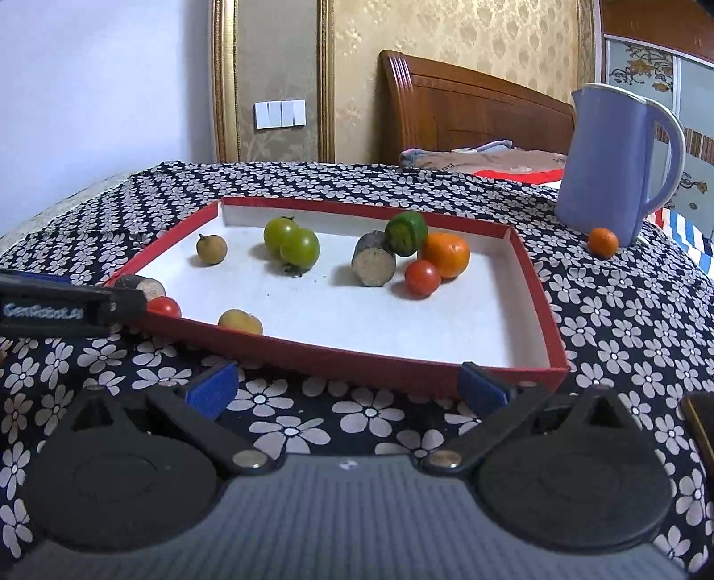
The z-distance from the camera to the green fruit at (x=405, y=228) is 25cm.
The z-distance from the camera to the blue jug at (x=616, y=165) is 33cm.
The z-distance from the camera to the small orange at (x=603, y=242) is 32cm.
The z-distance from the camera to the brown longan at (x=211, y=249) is 29cm.
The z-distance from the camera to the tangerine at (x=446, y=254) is 26cm.
